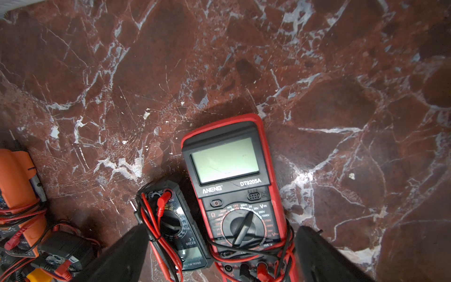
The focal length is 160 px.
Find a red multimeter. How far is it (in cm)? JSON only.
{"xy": [224, 149], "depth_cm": 15.5}
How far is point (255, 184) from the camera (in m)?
0.16
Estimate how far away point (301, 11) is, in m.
0.14
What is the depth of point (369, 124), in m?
0.15
